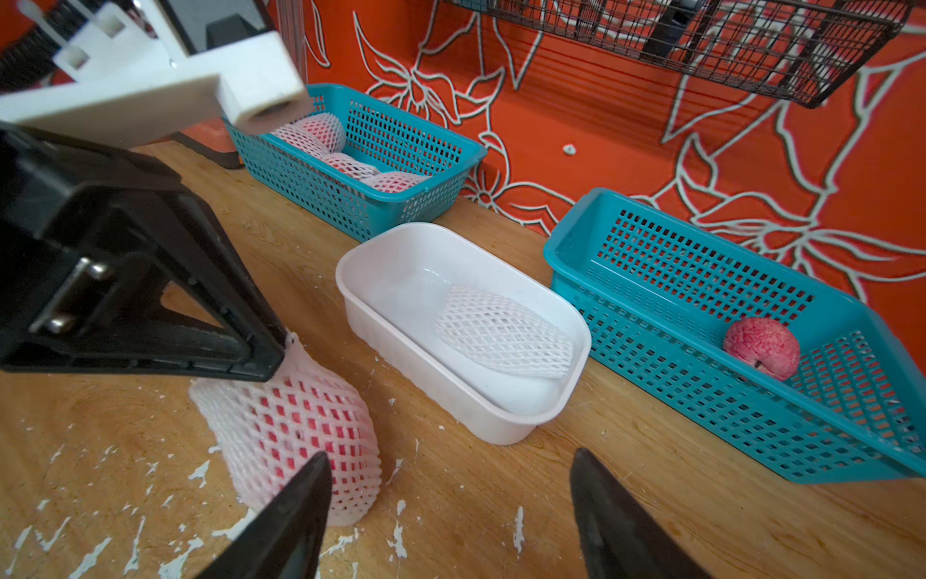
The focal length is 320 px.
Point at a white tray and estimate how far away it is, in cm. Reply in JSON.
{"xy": [397, 274], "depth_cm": 41.2}
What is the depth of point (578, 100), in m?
0.500
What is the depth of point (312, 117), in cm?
55.8
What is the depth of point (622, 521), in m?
0.069
